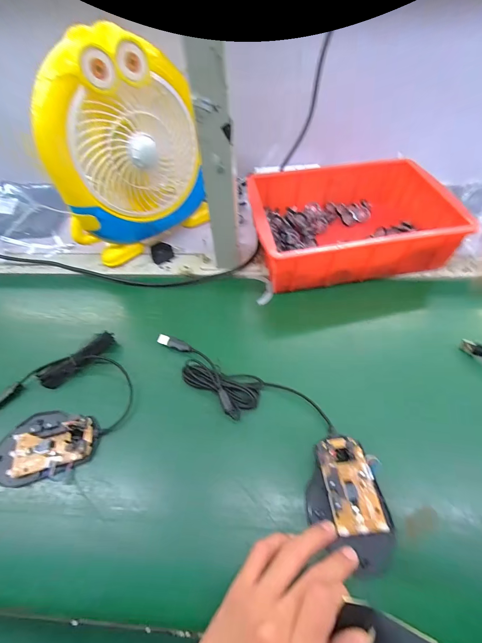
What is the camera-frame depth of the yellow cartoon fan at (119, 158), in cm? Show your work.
Edges: (110, 21), (110, 267)
Physical span across the line of sight ≈ 36.5 cm
Apparent span = 267 - 21 = 246 px
Focal length ≈ 290 px
Depth = focal length * physical span / apparent span = 290 * 36.5 / 246 = 43.0 cm
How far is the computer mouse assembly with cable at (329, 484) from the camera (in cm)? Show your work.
Edges: (165, 335), (373, 574)
Physical span across the line of sight ≈ 35.6 cm
Apparent span = sqrt((373 - 165)^2 + (574 - 335)^2) = 317 px
Depth = focal length * physical span / apparent span = 290 * 35.6 / 317 = 32.6 cm
